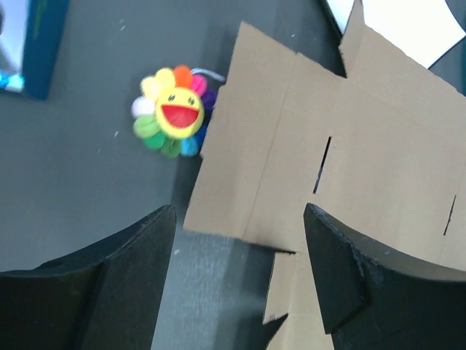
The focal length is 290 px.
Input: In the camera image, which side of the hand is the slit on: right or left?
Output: right
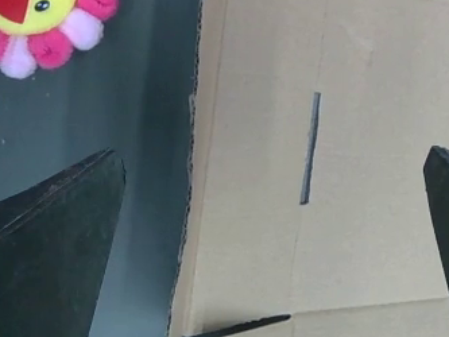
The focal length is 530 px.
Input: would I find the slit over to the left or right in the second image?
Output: right
